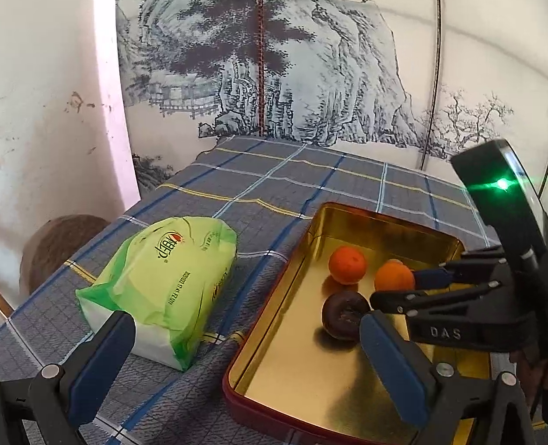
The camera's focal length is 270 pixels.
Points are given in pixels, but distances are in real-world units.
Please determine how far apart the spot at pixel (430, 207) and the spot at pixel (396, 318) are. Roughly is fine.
29 cm
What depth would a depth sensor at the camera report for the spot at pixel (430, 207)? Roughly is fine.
43 cm
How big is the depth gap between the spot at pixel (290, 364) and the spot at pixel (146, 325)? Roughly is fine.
4 cm
